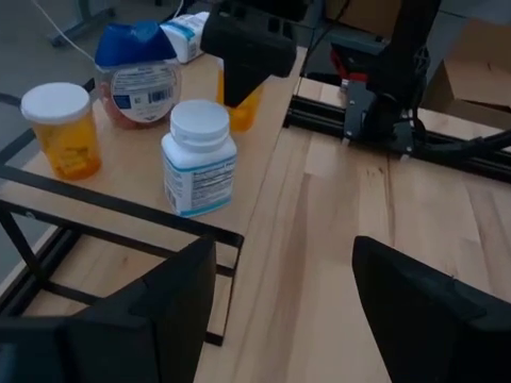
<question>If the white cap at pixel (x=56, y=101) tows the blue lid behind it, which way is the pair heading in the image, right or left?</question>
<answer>Left</answer>
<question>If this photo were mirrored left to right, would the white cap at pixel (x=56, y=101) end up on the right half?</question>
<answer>Yes</answer>
